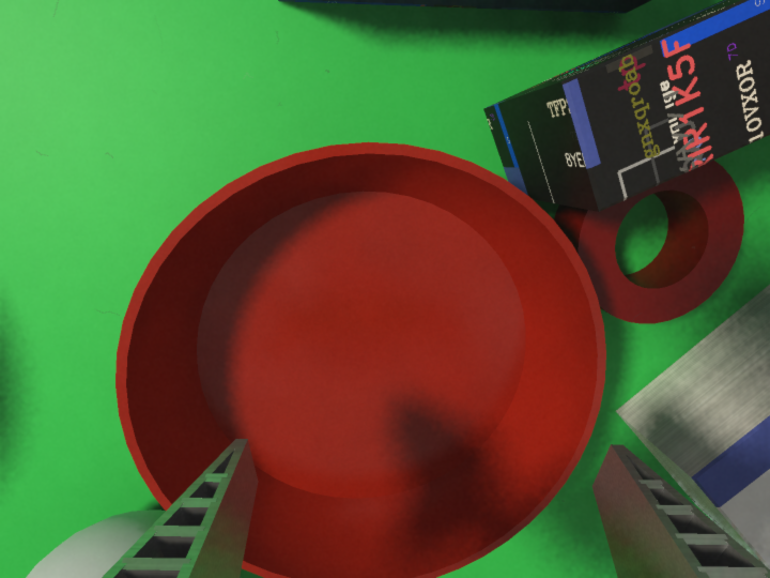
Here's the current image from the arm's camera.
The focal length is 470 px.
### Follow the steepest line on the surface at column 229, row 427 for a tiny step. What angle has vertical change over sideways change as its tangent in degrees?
About 0 degrees.

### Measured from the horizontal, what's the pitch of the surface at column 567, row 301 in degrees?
About 71 degrees.

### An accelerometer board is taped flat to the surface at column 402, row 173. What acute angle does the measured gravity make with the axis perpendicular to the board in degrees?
About 66 degrees.

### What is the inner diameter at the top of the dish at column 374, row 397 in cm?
About 13.6 centimeters.

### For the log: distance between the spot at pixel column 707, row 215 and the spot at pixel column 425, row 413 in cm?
About 11.4 centimeters.

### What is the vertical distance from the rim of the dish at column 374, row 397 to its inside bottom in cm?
About 2.8 centimeters.

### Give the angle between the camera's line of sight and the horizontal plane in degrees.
About 74 degrees.

